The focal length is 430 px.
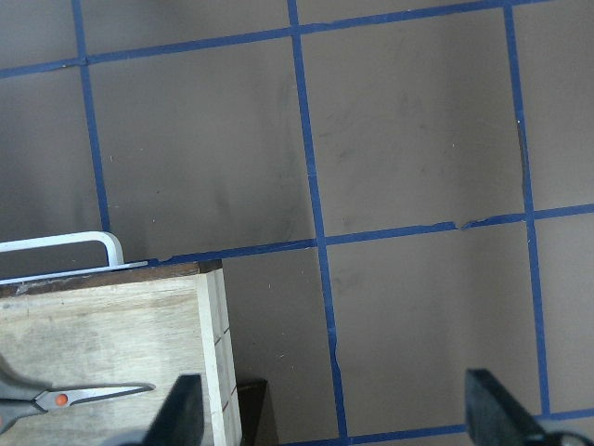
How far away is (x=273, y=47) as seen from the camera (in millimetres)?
483

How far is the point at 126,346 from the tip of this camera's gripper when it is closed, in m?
0.283

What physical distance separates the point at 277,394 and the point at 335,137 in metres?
0.307

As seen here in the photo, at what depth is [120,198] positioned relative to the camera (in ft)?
1.630

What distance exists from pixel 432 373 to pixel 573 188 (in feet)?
0.872

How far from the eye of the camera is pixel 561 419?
50.3cm

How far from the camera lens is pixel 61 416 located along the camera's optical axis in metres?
0.384

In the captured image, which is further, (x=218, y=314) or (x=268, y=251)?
(x=268, y=251)

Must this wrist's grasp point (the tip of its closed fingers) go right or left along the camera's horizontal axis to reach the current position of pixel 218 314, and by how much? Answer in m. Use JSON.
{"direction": "left", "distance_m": 0.079}

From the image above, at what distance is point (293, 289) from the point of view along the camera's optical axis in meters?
0.500

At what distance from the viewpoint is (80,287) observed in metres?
0.320

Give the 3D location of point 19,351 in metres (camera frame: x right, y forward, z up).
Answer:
(-0.252, 0.388, -0.115)

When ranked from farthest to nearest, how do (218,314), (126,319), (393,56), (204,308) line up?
1. (393,56)
2. (126,319)
3. (218,314)
4. (204,308)

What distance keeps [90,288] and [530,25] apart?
0.518 meters

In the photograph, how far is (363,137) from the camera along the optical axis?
48.8 cm

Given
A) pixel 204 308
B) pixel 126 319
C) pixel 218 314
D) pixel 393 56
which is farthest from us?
pixel 393 56

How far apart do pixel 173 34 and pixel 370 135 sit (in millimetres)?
249

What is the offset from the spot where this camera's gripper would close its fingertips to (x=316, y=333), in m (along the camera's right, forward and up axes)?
(0.010, 0.342, -0.068)

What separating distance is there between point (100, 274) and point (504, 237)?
1.378 ft

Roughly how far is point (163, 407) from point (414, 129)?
16.98 inches

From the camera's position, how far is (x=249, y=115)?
0.488 metres

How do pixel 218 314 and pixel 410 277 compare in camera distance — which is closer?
pixel 218 314

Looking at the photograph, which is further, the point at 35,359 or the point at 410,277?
the point at 410,277

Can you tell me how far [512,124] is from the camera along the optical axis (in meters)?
0.485

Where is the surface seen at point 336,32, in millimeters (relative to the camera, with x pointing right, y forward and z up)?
(43, 482, 214)

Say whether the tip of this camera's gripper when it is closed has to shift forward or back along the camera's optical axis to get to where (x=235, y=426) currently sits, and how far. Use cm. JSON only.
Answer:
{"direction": "forward", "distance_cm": 21.1}

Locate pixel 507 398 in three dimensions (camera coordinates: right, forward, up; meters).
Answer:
(0.060, 0.123, -0.049)
